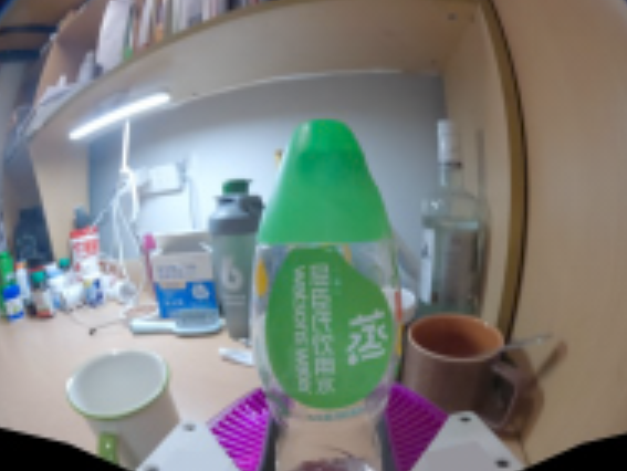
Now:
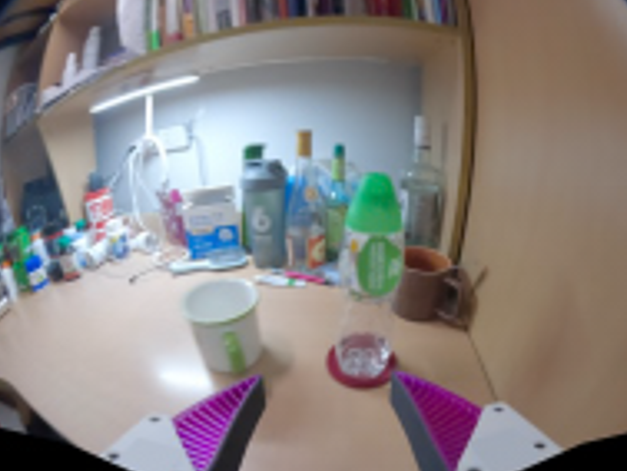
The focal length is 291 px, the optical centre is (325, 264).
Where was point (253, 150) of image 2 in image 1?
[235, 187]
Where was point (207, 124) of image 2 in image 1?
[200, 164]
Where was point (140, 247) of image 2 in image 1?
[116, 296]
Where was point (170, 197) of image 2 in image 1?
[144, 242]
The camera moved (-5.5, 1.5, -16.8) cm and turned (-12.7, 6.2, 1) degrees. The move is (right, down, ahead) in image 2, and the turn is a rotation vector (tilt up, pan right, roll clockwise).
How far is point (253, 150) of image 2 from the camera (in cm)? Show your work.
In image 1: (235, 187)
Lens distortion: too large to triangulate
Estimated depth ≈ 57.6 cm
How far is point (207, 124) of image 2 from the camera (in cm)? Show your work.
In image 1: (200, 164)
Lens distortion: too large to triangulate
Estimated depth ≈ 73.6 cm
